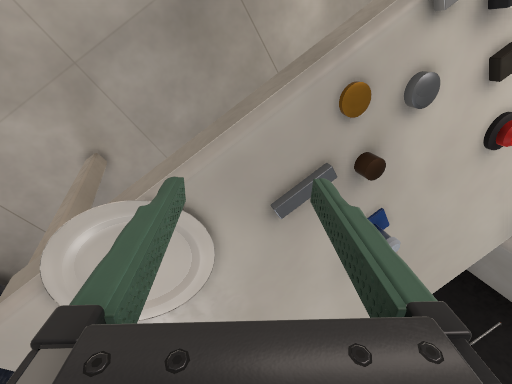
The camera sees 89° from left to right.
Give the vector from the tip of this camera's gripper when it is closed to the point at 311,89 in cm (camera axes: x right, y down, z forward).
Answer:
(8.3, -14.3, 20.2)

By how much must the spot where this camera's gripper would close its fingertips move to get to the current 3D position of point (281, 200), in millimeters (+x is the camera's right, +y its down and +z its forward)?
(47, 16, 266)

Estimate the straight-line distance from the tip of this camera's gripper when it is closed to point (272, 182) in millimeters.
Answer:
257

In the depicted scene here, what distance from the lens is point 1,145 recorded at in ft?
3.018

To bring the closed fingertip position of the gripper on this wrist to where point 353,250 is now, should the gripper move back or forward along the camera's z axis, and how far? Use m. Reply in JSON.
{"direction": "back", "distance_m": 0.061}

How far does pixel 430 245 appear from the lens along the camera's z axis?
685 millimetres

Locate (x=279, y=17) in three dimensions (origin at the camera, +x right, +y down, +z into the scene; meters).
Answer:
(0.092, -0.681, 1.020)

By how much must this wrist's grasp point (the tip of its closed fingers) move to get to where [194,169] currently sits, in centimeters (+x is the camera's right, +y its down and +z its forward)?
(-8.3, -3.0, 20.3)

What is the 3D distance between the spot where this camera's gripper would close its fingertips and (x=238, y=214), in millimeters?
267

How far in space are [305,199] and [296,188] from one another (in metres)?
0.025

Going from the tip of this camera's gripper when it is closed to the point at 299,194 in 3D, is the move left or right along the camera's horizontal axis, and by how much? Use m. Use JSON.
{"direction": "right", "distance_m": 0.076}

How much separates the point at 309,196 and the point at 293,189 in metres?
0.030

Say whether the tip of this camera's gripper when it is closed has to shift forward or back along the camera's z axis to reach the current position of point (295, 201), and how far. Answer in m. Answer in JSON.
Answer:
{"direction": "forward", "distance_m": 0.267}

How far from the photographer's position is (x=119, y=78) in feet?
3.089

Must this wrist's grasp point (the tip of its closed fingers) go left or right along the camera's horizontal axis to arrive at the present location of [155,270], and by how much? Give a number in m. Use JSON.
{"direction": "left", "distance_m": 0.036}

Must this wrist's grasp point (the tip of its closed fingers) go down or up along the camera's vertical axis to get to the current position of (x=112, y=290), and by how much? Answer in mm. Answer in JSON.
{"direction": "down", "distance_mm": 31}

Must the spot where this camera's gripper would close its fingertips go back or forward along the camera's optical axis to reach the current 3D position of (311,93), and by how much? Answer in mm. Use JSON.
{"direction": "forward", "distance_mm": 204}

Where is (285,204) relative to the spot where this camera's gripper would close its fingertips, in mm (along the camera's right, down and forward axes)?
(53, 22, 262)

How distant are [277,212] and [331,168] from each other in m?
0.114

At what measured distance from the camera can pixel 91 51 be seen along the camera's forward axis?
880 mm
